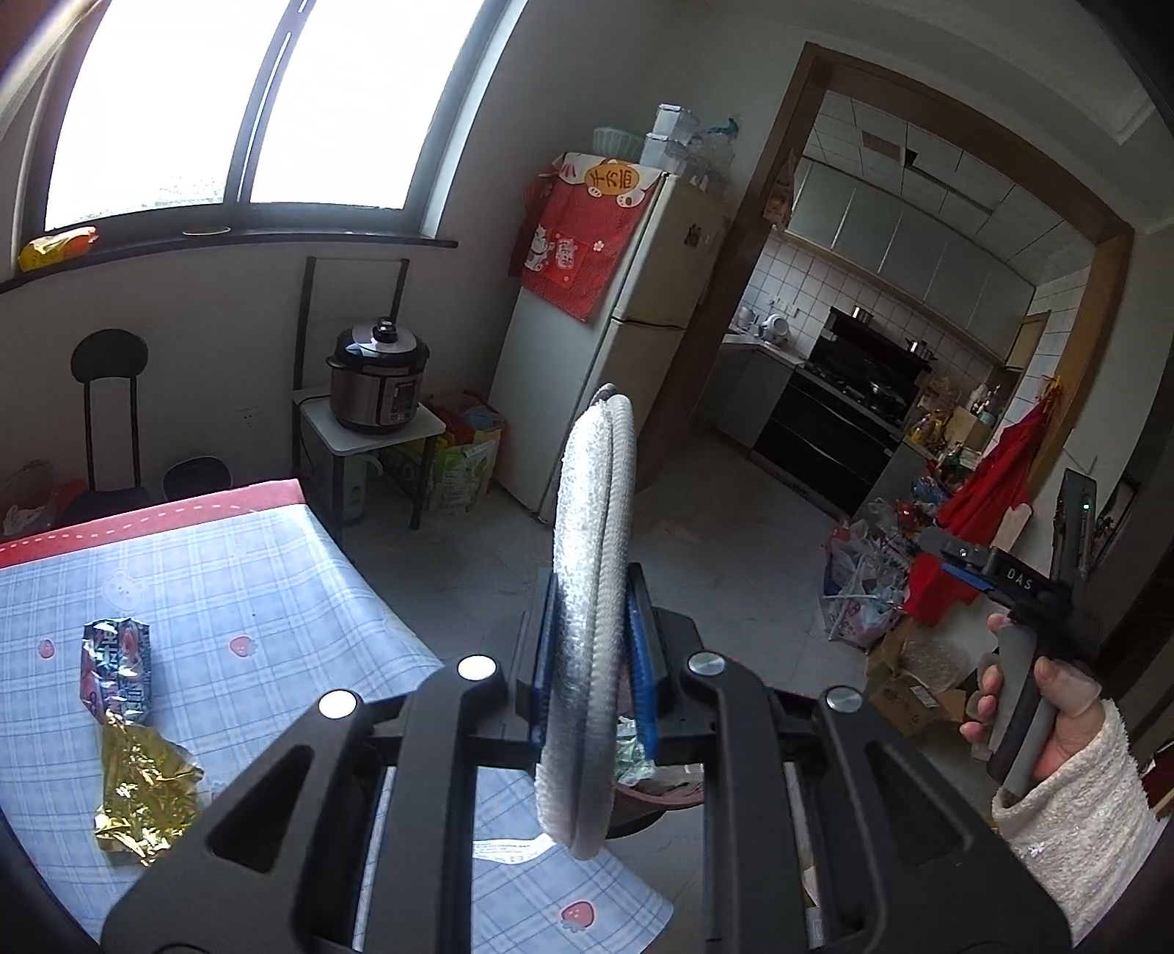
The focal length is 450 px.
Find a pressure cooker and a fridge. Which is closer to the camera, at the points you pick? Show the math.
Pressure cooker: pixel (376, 362), depth ≈ 104.8 cm
Fridge: pixel (556, 359), depth ≈ 155.8 cm
Comparison: 104.8 < 155.8
Closer: pressure cooker
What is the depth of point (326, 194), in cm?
106.4
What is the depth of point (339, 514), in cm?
120.9
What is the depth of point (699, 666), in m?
0.079
